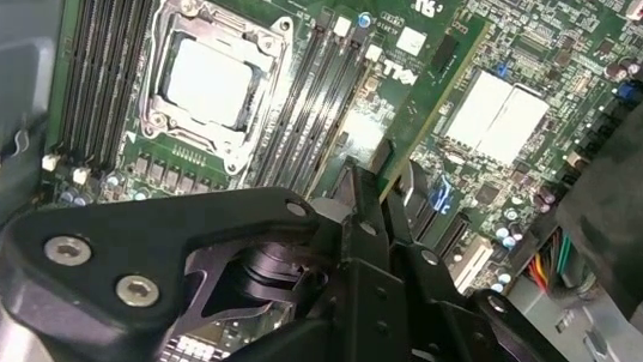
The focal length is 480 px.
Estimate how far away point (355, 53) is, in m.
0.265
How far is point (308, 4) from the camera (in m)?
0.256
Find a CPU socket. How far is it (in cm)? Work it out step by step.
Position in the image: (217, 65)
Edge pixels: (178, 139), (235, 13)
Apparent span = √((235 − 178)² + (139 − 13)²) = 138 px
Real span ≈ 8.4 cm
Distance = focal length × real span ÷ apparent span = 480 × 8.4 ÷ 138 = 29.2 cm
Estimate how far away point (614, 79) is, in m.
0.262
